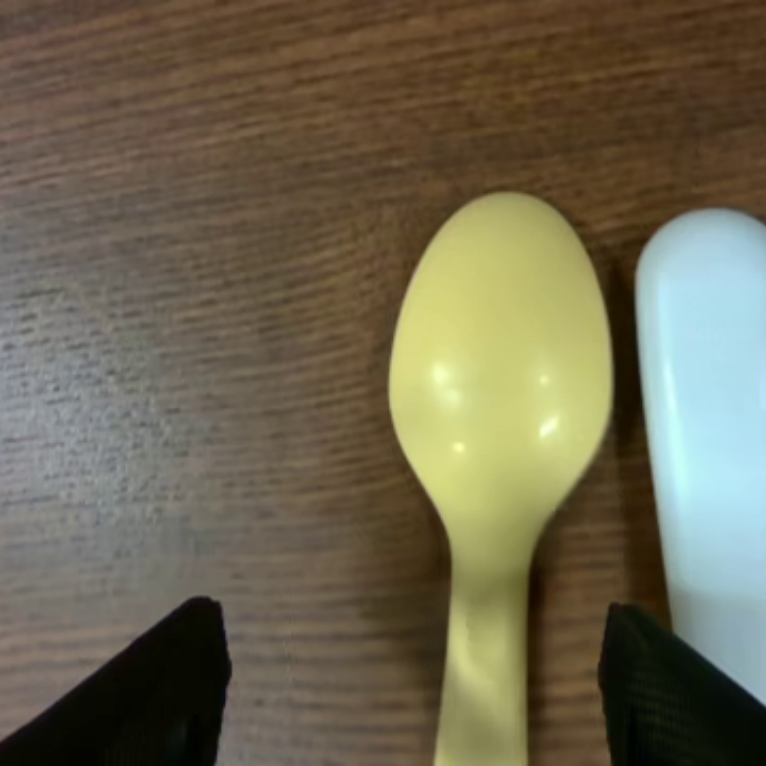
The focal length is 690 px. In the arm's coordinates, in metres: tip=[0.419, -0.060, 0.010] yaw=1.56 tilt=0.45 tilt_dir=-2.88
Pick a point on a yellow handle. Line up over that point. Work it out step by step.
Yellow handle: at (484, 720)
Spot straight below the gripper: (429, 588)
Gap right in the image ≈ 0.009 m
Gap up in the image ≈ -0.019 m
Image right, in the arm's axes = (cos(yaw), sin(yaw)) = (cos(1.56), sin(1.56)) = (0.011, 1.000)
Image up, in the arm's axes = (-sin(yaw), cos(yaw)) = (-1.000, 0.011)
Move = gap right · image right + gap up · image up = 0.009 · (0.011, 1.000) + (-0.019) · (-1.000, 0.011) = (0.019, 0.009) m
Goal = tip + move = (0.419, -0.060) + (0.019, 0.009) = (0.438, -0.051) m
Length of the move = √(0.019² + 0.009²) = 0.021 m
Already lined up (within 0.02 m)? 0.021 ≥ 0.02, so no
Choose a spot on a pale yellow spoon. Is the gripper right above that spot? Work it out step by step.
Pale yellow spoon: at (501, 362)
Spot straight below the gripper: (429, 588)
Gap right in the image ≈ 0.012 m
Gap up in the image ≈ 0.037 m
Image right, in the arm's axes = (cos(yaw), sin(yaw)) = (cos(1.56), sin(1.56)) = (0.011, 1.000)
Image up, in the arm's axes = (-sin(yaw), cos(yaw)) = (-1.000, 0.011)
Move = gap right · image right + gap up · image up = 0.012 · (0.011, 1.000) + 0.037 · (-1.000, 0.011) = (-0.037, 0.012) m
Goal = tip + move = (0.419, -0.060) + (-0.037, 0.012) = (0.382, -0.048) m
Length of the move = √((-0.037)² + 0.012²) = 0.039 m
Lined up (within 0.02 m)? 0.039 ≥ 0.02, so no
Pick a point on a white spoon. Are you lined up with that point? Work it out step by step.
White spoon: at (713, 277)
Spot straight below the gripper: (429, 588)
Gap right in the image ≈ 0.042 m
Gap up in the image ≈ 0.049 m
Image right, in the arm's axes = (cos(yaw), sin(yaw)) = (cos(1.56), sin(1.56)) = (0.011, 1.000)
Image up, in the arm's axes = (-sin(yaw), cos(yaw)) = (-1.000, 0.011)
Move = gap right · image right + gap up · image up = 0.042 · (0.011, 1.000) + 0.049 · (-1.000, 0.011) = (-0.049, 0.043) m
Goal = tip + move = (0.419, -0.060) + (-0.049, 0.043) = (0.370, -0.017) m
Length of the move = √((-0.049)² + 0.043²) = 0.065 m
Lined up (within 0.02 m)? 0.065 ≥ 0.02, so no
